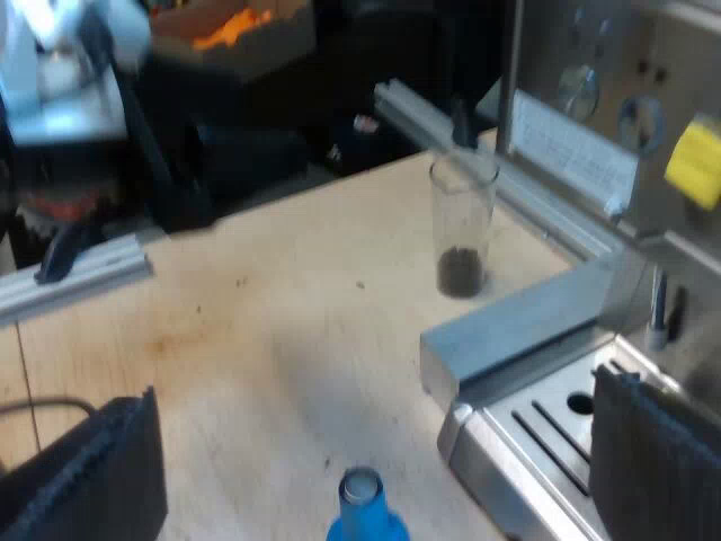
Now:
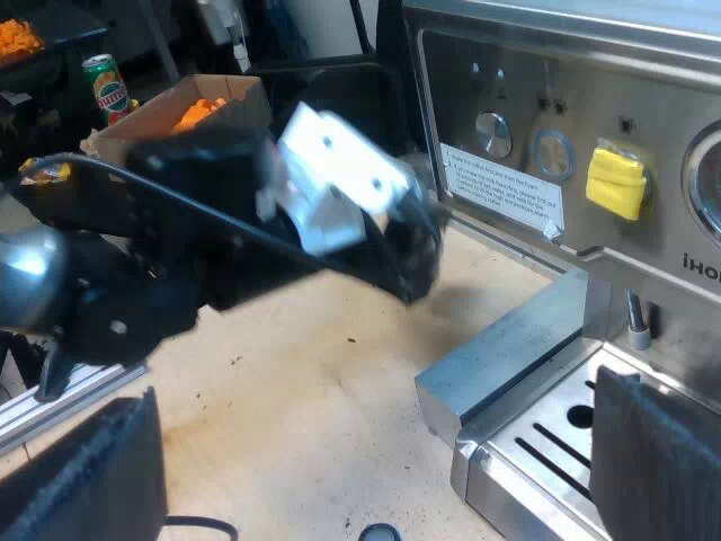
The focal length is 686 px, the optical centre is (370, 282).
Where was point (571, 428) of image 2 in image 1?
[569, 413]
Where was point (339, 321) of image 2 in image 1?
[351, 265]
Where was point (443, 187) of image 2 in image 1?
[506, 140]
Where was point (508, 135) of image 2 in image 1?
[594, 96]
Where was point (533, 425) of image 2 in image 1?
[532, 403]
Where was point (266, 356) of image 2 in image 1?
[272, 285]
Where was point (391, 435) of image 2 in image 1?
[384, 386]
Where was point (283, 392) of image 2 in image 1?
[283, 323]
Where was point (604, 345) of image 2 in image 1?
[616, 338]
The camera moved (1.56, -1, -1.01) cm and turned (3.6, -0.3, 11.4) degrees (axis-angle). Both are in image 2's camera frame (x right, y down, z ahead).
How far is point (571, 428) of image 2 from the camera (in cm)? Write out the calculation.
Same point in image 1: (569, 413)
Lens distortion: small
With the camera's turn undone = (569, 413) rotated by (-3.6, 0.3, -11.4) degrees = (602, 415)
Shift in x = 602 - 571 = 31 px
Pixels from centre = 602 - 370 = 232 px
Depth = (focal length · move right - pixels from centre · move ahead) / shift = (686 · 1.56 - 232 · (-1.01)) / 31 = (1070.16 - (-234.32)) / 31 = 1304.48 / 31 = 42.1 cm
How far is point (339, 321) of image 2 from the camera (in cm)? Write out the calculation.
Same point in image 1: (351, 265)
Lens distortion: small
With the camera's turn undone = (351, 265) rotated by (-3.6, 0.3, -11.4) degrees = (356, 312)
Shift in x = 356 - 339 = 17 px
Pixels from centre = 356 - 370 = -14 px
Depth = (focal length · move right - pixels from centre · move ahead) / shift = (686 · 1.56 - (-14) · (-1.01)) / 17 = (1070.16 - 14.14) / 17 = 1056.02 / 17 = 62.1 cm
